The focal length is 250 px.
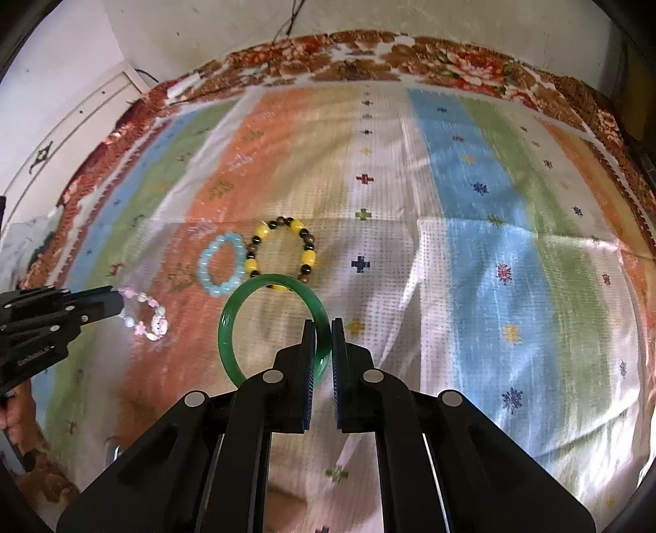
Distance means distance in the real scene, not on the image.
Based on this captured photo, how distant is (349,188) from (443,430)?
253mm

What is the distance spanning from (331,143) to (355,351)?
308mm

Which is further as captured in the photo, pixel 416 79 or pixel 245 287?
pixel 416 79

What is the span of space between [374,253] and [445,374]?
4.77 inches

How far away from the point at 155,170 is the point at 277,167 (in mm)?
282

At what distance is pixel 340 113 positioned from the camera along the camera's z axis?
37.2 cm

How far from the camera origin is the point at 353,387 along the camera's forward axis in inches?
2.97

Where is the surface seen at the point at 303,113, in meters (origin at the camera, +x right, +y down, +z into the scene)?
(-0.043, -0.278, 0.388)

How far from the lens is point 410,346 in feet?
0.588

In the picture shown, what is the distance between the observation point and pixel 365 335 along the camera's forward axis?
0.189 m

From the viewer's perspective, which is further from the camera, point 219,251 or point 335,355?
point 219,251

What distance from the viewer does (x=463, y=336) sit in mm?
176

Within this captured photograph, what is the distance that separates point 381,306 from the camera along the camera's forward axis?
19.8cm

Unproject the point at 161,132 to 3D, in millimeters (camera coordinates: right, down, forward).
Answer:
(-435, -358, 485)

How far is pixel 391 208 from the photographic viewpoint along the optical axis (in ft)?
0.814

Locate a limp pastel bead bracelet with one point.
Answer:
[150, 316]

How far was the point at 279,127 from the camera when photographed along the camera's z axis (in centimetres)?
37.2

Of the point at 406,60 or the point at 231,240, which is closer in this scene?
the point at 231,240
